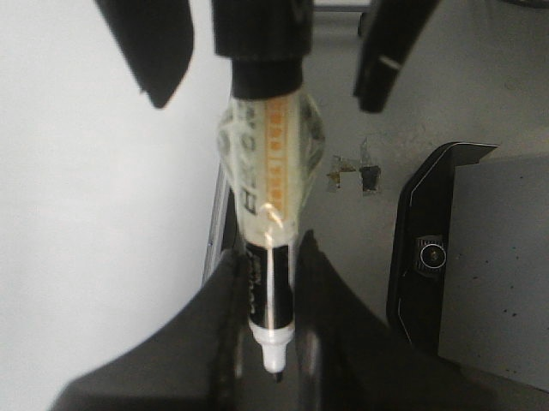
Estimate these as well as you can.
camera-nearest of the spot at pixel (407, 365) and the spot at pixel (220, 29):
The spot at pixel (407, 365).
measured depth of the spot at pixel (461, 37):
107.2 centimetres.
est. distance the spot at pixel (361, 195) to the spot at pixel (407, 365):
100.4 centimetres.
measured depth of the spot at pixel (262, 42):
8.8 centimetres.
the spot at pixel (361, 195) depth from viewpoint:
105.5 centimetres.
